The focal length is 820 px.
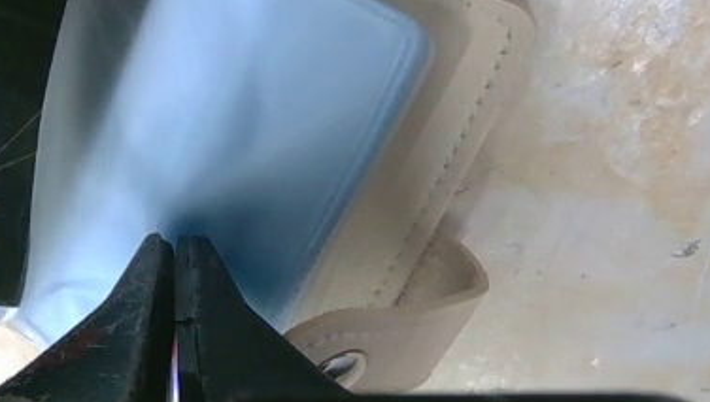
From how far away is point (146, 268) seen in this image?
12.0 cm

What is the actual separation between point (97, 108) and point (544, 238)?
0.079 m

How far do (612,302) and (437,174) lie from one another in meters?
0.037

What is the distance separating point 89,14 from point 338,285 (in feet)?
0.216

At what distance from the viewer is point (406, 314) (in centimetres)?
12.9

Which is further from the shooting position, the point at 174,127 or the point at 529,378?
the point at 529,378

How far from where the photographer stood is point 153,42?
13.0cm

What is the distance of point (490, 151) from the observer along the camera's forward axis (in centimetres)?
13.7

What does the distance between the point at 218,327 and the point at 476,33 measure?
0.197 feet

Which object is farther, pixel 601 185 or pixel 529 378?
pixel 529 378

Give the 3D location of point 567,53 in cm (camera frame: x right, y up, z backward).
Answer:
(3.1, 2.2, -12.8)

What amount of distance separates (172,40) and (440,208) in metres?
0.053

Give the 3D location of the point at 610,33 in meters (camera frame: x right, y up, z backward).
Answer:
(0.036, 0.025, -0.126)

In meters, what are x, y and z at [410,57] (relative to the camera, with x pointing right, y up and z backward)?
(0.008, 0.022, -0.127)

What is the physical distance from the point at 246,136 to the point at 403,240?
3.3 centimetres

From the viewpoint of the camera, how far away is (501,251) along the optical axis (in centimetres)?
14.6

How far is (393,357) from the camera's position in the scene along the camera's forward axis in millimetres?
131

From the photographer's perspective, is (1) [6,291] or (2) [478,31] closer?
(2) [478,31]

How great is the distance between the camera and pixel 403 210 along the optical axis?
0.143 metres

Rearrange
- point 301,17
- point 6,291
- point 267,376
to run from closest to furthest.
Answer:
point 267,376 → point 301,17 → point 6,291

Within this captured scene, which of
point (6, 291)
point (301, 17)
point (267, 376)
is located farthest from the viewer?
point (6, 291)

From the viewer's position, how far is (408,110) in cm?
13.4

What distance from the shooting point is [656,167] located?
136mm
